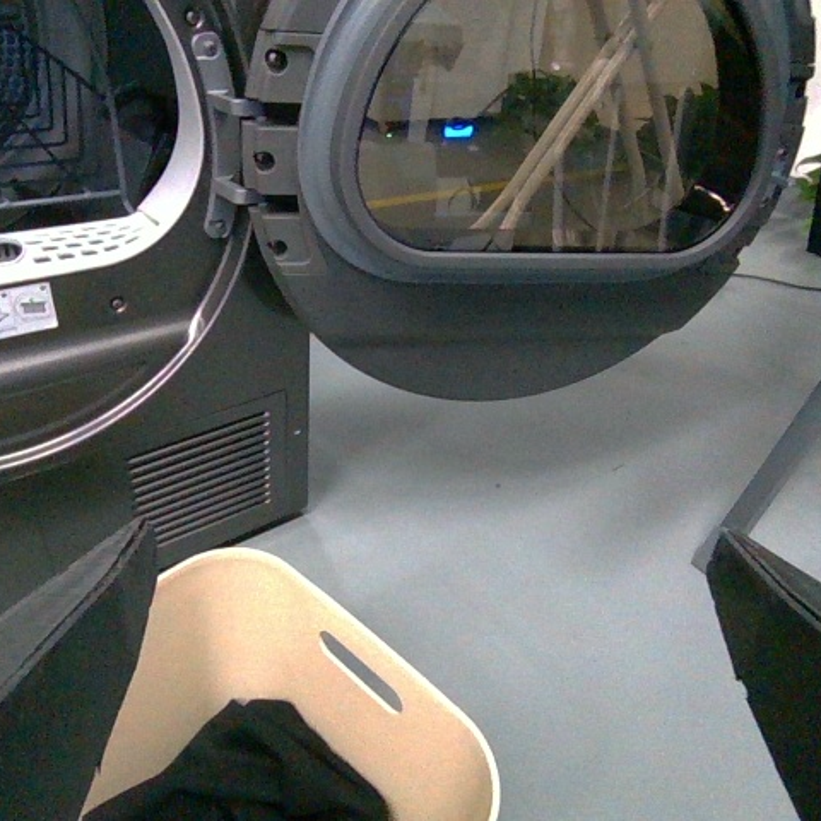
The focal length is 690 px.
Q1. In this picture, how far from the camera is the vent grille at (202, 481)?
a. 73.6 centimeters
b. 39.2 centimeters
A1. a

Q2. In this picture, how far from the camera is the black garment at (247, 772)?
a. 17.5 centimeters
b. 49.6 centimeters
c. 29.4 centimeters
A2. b

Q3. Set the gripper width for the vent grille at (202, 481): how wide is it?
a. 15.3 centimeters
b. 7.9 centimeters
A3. a

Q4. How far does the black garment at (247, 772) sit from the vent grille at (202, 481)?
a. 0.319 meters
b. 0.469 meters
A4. a

